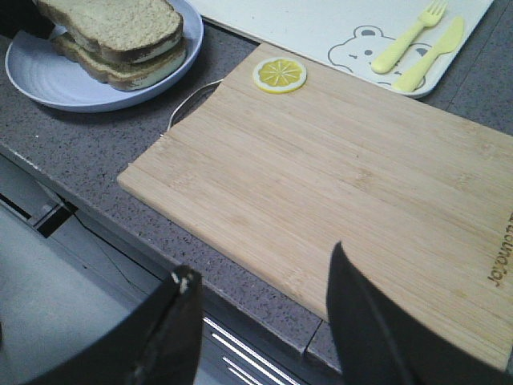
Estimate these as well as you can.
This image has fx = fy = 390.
[request] What is the projected distance from the fingertips to the bread at pixel [125, 76] along the approach direction? I need it in centimetres. Number only.
[reply] 34.0
[request] In end-effector terms, how much left/right and up/down until the tool tip points at the bread at pixel [125, 76]? I need it in centimetres.
[reply] left 14.4 and up 2.9
[request] offset fingertips→the round plate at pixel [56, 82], gripper frame, all three axes
I need it in centimetres.
[reply] left 23.2, up 1.9 and forward 36.8
